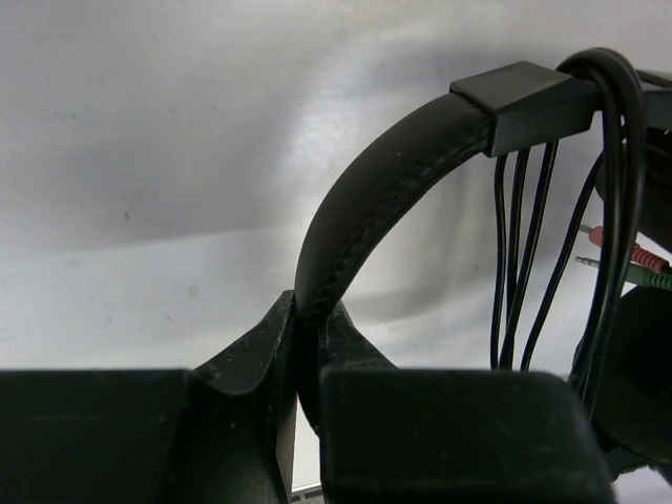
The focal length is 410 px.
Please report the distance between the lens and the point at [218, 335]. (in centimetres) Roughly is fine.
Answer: From where the picture was taken, the point at [218, 335] is about 21 cm away.
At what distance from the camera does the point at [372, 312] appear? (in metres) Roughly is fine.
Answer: From where the picture was taken, the point at [372, 312] is about 0.22 m away.
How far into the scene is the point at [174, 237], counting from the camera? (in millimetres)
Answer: Seen from the camera, the point at [174, 237] lies at a depth of 171 mm.
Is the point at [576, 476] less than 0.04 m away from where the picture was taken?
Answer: yes
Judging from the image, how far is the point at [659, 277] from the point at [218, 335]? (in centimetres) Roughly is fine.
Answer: The real-world distance between the point at [659, 277] and the point at [218, 335] is approximately 19 cm.
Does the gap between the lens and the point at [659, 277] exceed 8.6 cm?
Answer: yes
